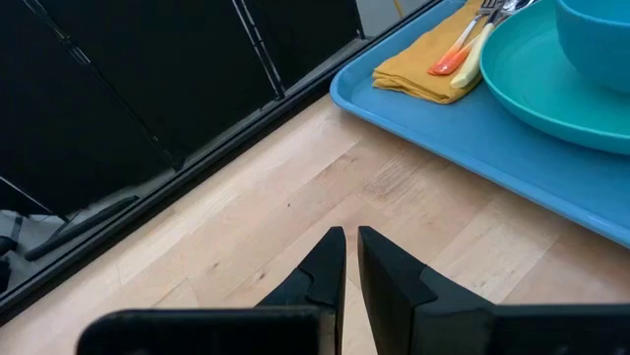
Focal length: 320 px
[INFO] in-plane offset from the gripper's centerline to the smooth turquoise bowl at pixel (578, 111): Right by 7.9 inches and up by 0.8 inches
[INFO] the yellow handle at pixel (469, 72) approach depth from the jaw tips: 9.6 inches
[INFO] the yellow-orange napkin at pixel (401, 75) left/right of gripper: Right
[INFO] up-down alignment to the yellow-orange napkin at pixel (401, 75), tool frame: Up by 1.8 inches
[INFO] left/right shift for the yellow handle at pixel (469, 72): Right by 5.6 inches
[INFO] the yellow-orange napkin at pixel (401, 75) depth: 14.4 inches
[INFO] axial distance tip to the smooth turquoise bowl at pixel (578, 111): 6.4 inches
